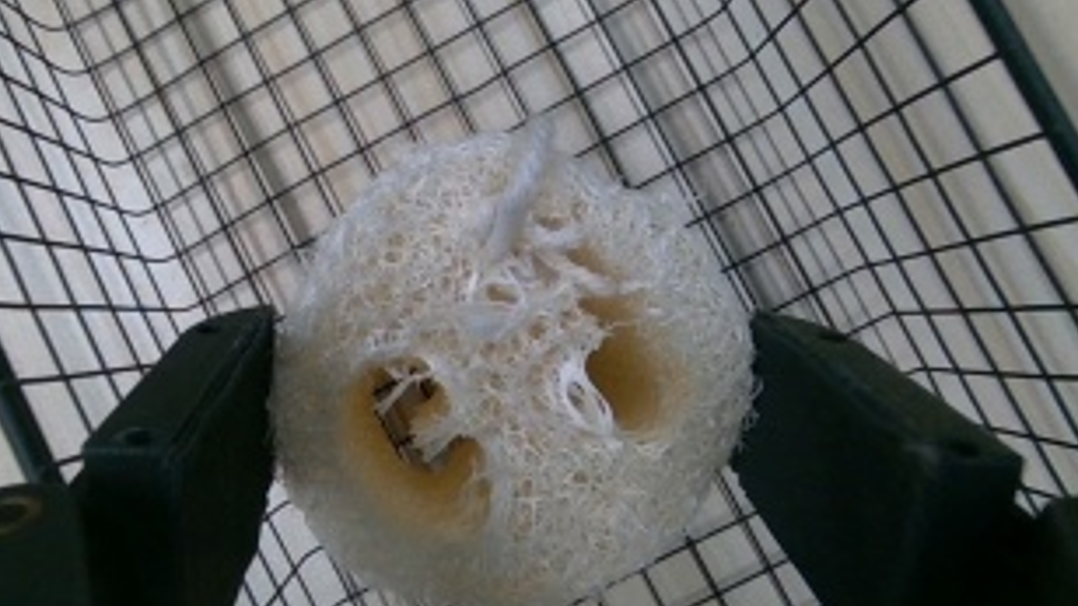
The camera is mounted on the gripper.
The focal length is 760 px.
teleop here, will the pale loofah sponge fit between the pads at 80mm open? yes
